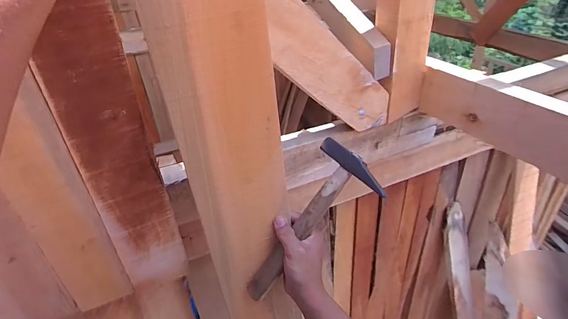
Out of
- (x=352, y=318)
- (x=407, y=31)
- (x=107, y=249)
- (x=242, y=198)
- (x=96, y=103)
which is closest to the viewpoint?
(x=96, y=103)

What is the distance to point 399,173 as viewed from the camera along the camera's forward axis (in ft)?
2.439

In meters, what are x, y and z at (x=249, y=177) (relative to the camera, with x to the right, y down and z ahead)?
(-0.043, 0.023, 0.429)

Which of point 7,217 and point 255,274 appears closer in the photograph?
point 7,217

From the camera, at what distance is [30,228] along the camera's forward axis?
41.7cm

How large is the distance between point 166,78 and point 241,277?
0.305m

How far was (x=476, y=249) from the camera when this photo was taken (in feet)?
3.594

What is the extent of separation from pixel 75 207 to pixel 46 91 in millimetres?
154

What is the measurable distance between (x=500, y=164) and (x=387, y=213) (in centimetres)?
35.3

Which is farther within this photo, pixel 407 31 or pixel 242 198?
pixel 407 31

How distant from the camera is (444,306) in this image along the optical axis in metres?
1.085

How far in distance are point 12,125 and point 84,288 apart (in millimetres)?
268

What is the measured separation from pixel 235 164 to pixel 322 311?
234 mm

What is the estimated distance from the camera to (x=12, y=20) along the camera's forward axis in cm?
20.4

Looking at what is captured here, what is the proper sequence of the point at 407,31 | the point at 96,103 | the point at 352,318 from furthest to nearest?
the point at 352,318
the point at 407,31
the point at 96,103

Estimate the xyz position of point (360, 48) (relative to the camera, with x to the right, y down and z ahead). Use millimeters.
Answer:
(125, -181, 558)

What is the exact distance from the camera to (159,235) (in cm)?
51.1

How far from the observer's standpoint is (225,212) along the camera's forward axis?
0.438 m

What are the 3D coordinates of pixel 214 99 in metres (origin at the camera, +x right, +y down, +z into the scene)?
(-0.074, -0.064, 0.364)

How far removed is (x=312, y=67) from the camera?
19.46 inches

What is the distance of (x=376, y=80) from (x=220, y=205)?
320mm

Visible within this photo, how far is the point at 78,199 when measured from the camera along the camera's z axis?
429mm

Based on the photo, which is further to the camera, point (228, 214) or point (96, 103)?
point (228, 214)
